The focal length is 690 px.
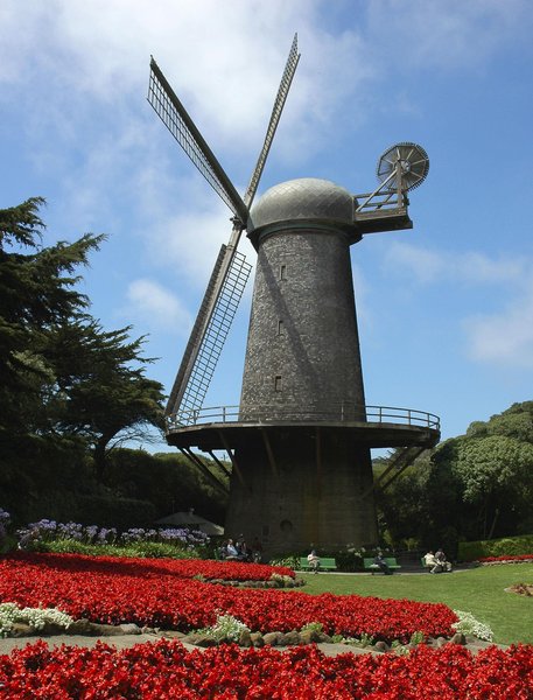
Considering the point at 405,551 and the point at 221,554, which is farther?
the point at 405,551

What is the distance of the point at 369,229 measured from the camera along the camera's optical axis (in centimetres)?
2895

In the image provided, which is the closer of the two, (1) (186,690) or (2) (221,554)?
(1) (186,690)

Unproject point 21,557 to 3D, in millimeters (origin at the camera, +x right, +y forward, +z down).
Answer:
(-5086, 14320, 4299)

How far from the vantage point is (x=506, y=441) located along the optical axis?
32531mm

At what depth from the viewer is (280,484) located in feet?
83.0

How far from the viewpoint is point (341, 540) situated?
24.7 metres

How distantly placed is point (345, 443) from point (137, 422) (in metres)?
15.5

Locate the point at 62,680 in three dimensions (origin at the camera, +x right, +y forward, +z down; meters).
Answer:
(-1.38, 4.65, 2.23)

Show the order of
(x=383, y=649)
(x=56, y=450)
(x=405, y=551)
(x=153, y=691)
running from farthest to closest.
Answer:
1. (x=405, y=551)
2. (x=56, y=450)
3. (x=383, y=649)
4. (x=153, y=691)

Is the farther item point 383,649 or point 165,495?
point 165,495

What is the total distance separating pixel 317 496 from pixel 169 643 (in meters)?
18.8

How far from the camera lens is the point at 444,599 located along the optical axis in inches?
583

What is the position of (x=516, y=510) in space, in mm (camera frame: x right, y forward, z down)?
(12316, 34031, 7914)

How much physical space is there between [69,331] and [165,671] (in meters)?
30.0

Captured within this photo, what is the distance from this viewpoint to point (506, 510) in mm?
34062

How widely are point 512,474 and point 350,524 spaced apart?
10418 millimetres

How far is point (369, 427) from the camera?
2370 centimetres

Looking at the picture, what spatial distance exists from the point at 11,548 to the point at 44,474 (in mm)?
2542

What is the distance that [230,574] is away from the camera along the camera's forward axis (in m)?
17.0

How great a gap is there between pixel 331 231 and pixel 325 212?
31.7 inches

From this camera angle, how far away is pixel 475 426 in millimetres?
54156

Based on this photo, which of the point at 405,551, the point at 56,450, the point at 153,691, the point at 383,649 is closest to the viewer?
the point at 153,691
